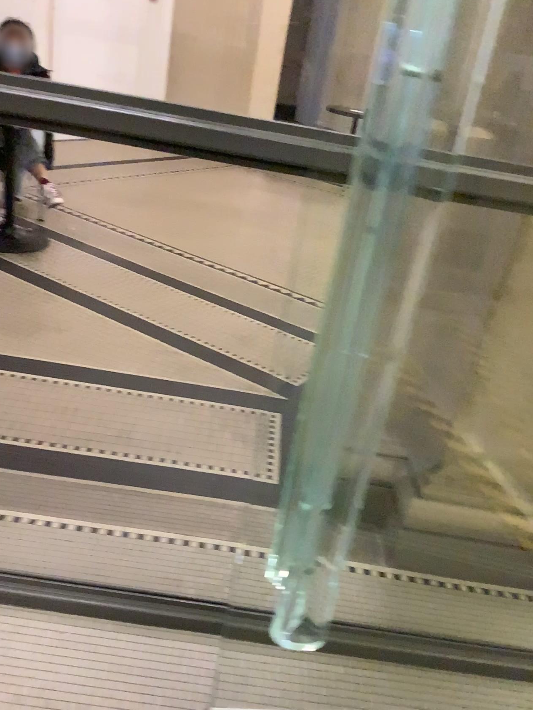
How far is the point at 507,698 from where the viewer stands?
1.57 meters

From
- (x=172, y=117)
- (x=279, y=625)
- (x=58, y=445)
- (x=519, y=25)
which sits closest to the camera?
(x=172, y=117)

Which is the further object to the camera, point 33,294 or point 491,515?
point 491,515

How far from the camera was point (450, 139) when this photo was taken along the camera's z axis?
125 centimetres

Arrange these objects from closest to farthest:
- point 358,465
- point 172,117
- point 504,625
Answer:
point 358,465, point 172,117, point 504,625

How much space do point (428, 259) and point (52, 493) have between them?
1216mm

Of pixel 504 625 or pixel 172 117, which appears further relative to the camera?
pixel 504 625

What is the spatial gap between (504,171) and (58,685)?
4.44ft

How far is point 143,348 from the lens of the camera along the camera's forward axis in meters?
1.36

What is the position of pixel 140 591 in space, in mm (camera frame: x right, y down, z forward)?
(-308, 579, 1645)

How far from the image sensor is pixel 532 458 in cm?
187

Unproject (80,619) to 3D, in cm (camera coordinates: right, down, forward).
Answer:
(-44, 62, 158)

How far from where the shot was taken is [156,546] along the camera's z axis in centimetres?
186

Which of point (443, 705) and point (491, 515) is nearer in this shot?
point (443, 705)

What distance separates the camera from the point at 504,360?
1765 millimetres

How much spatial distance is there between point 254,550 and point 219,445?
600 mm

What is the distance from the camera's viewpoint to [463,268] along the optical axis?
183 cm

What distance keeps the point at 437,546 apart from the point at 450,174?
1.20 metres

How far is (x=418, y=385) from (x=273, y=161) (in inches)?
41.7

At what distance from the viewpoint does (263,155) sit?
1145 millimetres

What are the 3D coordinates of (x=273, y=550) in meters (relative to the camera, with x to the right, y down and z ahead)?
(0.01, 0.40, 1.38)

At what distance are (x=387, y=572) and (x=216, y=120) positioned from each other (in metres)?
1.35

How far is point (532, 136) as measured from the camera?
5.35ft
